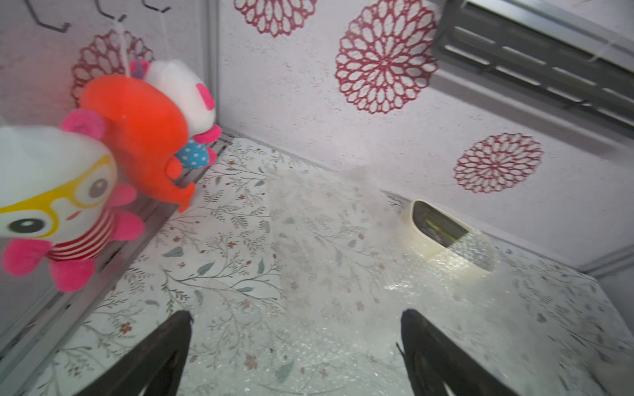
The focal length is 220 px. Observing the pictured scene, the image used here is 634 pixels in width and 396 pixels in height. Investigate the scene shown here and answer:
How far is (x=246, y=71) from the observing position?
528mm

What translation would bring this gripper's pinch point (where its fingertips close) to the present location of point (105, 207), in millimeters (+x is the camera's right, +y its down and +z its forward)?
(-253, -36, 191)

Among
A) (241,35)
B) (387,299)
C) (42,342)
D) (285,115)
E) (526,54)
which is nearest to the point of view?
(42,342)

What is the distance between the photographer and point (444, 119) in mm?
495

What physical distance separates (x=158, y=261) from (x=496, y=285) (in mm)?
704

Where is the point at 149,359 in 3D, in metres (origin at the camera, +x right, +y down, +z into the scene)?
(-0.047, 0.048, 0.069)

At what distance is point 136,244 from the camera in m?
0.375

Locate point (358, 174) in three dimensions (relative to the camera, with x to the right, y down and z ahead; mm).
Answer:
(163, -58, 637)

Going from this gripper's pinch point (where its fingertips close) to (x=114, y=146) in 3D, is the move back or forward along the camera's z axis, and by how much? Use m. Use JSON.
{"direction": "forward", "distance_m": 0.181}

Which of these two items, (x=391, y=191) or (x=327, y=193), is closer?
(x=327, y=193)

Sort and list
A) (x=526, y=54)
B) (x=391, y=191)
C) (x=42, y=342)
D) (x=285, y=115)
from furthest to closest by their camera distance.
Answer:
(x=391, y=191), (x=285, y=115), (x=526, y=54), (x=42, y=342)

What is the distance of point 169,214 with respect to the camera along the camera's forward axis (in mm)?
423

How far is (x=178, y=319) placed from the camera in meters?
0.087

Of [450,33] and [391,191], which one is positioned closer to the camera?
[450,33]

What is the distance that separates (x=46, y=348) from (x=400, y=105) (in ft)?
2.264

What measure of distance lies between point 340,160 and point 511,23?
394 millimetres

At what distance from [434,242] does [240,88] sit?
1.826ft

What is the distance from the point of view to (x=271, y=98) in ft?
1.825

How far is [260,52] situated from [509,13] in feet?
1.397

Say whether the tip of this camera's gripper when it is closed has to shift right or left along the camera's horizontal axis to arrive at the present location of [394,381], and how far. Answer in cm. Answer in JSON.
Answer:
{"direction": "right", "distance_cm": 14.3}

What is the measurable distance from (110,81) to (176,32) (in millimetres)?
238

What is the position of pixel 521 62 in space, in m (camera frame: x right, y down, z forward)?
(0.312, -0.178, 0.314)

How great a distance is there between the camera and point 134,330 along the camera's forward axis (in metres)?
0.305

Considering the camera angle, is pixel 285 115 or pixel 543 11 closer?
pixel 543 11

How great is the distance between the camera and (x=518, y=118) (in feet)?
1.516

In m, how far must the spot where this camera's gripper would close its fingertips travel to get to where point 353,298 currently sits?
0.348

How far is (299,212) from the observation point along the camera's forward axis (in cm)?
49.9
